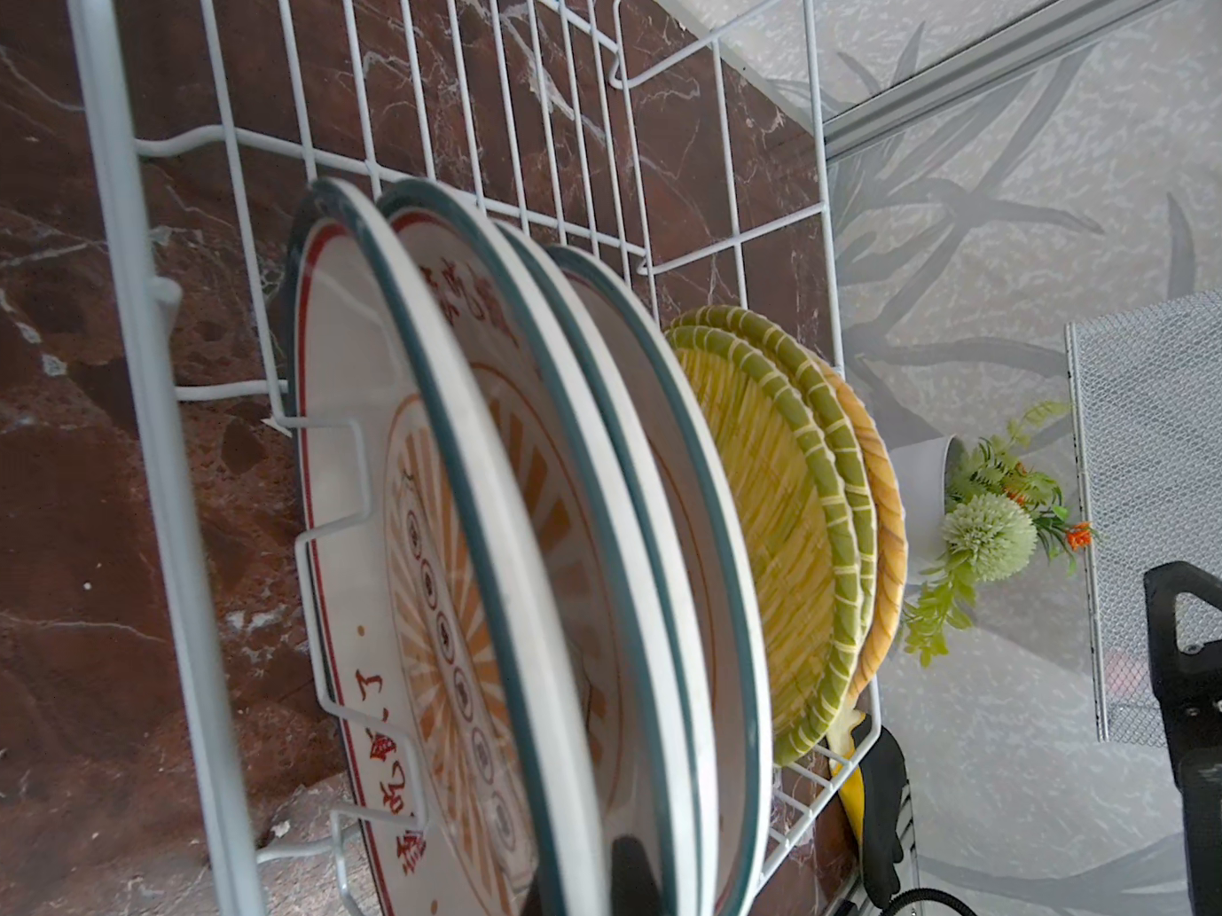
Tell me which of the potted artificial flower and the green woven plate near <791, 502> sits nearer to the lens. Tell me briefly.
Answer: The nearer one is the green woven plate.
